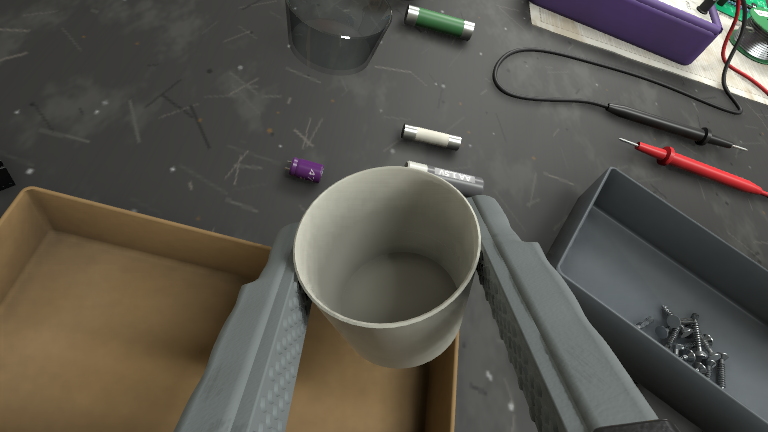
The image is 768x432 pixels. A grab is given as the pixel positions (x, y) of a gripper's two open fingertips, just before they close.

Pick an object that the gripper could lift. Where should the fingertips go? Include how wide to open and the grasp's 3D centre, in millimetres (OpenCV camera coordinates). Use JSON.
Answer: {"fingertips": [[299, 196], [310, 154]], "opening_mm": 31, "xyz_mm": [-45, -24, 278]}

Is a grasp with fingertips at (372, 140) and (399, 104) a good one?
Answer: No

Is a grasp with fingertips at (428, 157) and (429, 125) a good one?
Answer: Yes

